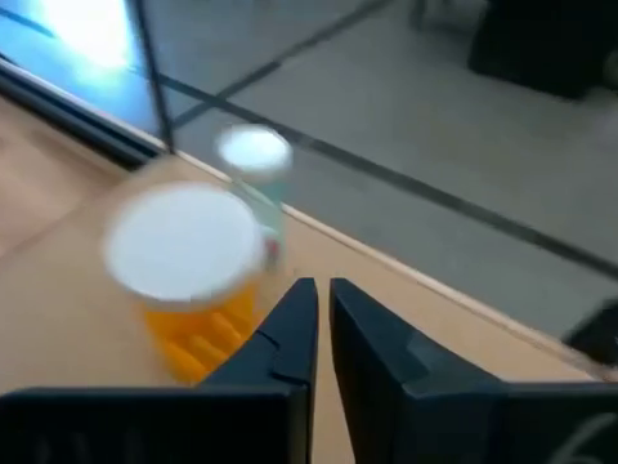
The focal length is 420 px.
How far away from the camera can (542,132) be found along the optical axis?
195.0 centimetres

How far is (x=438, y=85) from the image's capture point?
2.201 meters

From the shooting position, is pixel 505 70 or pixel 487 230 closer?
pixel 487 230

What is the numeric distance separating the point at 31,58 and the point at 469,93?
219.5cm

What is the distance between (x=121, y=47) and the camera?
2.156m

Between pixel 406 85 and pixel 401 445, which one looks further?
pixel 406 85

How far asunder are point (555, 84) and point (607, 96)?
32.7cm

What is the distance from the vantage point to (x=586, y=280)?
1360 millimetres

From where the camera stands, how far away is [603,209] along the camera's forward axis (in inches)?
63.21

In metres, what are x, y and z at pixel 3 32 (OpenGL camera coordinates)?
(-1.645, 1.070, -2.168)

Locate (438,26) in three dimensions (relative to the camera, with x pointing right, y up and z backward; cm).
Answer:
(83.4, 132.8, -273.7)

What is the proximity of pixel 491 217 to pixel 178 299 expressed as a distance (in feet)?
5.199

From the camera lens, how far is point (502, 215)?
5.053 ft

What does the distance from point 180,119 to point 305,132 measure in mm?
560

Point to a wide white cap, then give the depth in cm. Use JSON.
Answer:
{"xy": [192, 277], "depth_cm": 11.6}

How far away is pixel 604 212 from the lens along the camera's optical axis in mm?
1594

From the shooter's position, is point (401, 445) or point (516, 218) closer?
point (401, 445)

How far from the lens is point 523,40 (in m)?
2.075
